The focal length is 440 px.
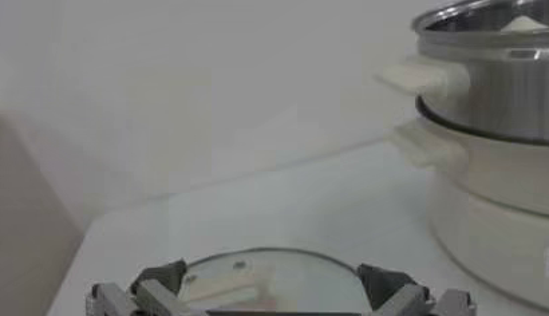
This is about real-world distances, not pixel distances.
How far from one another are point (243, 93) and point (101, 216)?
29.8 cm

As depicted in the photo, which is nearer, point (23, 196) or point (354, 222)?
point (354, 222)

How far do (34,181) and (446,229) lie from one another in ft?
1.962

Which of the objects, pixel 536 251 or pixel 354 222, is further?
pixel 354 222

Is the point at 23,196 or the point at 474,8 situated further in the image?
the point at 23,196

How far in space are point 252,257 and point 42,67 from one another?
1.348ft

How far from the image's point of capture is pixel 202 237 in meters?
0.565

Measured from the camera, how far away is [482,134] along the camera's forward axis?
32.9 centimetres

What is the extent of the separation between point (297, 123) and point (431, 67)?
36.0 centimetres

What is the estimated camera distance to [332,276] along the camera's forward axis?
0.447 meters

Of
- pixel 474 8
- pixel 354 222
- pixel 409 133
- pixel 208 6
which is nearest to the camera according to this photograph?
pixel 409 133

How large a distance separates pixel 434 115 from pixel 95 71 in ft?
1.555

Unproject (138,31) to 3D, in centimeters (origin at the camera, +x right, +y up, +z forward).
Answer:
(-19.2, 17.8, 61.6)

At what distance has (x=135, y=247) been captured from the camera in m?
0.577

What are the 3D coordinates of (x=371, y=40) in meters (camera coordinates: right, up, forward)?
(0.144, 0.174, 0.662)

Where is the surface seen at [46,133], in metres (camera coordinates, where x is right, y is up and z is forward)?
(-0.346, 0.037, 0.651)

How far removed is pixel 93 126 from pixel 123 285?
10.49 inches

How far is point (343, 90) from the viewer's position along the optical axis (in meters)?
0.683

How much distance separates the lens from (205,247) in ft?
1.786

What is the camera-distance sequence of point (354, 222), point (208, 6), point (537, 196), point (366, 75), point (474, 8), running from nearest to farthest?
1. point (537, 196)
2. point (474, 8)
3. point (354, 222)
4. point (208, 6)
5. point (366, 75)

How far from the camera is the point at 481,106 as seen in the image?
1.060 feet

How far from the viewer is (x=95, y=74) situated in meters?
0.629

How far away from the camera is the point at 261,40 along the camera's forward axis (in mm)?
641
